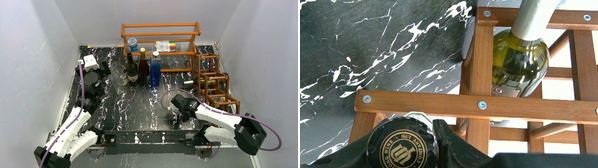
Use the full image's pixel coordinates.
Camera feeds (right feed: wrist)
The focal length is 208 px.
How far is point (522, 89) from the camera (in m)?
0.233
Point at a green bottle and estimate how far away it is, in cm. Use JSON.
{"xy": [521, 62], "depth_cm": 21.4}
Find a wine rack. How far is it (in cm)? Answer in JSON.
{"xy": [480, 105], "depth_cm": 18.7}
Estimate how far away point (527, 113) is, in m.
0.182
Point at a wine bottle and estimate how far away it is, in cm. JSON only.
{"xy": [402, 159], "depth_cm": 8.5}
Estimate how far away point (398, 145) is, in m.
0.085
